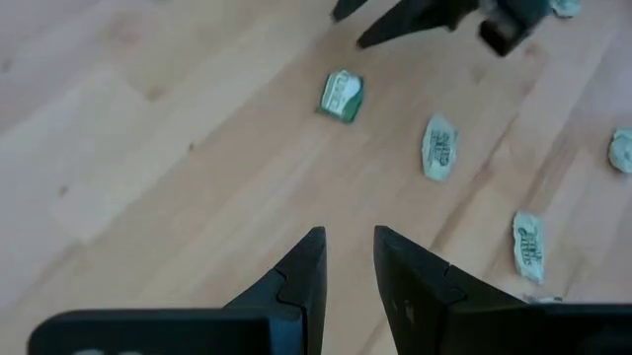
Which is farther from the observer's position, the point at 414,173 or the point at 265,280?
the point at 414,173

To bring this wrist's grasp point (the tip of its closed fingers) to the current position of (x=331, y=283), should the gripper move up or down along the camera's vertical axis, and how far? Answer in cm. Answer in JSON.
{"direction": "down", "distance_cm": 5.3}

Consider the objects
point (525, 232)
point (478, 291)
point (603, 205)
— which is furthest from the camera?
point (603, 205)

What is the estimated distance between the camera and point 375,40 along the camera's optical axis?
235mm

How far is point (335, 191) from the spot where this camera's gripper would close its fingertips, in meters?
0.14

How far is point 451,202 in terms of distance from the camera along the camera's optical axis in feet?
0.87

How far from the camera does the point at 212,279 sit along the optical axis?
8.25 inches

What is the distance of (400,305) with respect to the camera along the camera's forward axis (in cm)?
8.2

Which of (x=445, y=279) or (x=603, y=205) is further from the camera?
(x=603, y=205)

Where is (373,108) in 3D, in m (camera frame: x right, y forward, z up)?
(0.047, 0.273, 0.061)

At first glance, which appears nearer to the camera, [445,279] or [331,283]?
[445,279]

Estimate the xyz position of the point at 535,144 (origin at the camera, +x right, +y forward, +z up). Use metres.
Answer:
(0.207, 0.303, 0.035)

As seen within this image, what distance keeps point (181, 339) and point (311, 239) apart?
0.06 m

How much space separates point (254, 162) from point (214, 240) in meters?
0.06

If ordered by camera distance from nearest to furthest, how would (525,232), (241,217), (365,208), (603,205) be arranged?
(241,217) → (365,208) → (525,232) → (603,205)

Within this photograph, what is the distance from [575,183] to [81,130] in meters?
0.42

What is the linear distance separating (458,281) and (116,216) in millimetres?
214

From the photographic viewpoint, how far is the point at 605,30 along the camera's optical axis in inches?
14.59

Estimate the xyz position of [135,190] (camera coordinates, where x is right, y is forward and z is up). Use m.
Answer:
(-0.123, 0.214, -0.007)

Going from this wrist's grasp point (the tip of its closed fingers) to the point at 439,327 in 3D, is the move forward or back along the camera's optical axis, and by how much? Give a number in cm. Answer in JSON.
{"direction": "back", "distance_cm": 4.8}

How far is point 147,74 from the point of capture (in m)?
0.24

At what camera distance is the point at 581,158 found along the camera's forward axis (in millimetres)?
311

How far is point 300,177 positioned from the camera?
24.2 centimetres

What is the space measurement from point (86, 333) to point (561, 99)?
1.358ft

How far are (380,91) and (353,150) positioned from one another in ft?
0.21

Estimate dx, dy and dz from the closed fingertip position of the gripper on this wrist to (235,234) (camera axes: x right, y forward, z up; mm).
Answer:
(-67, 111, -18)

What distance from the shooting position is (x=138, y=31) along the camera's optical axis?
24.5 centimetres
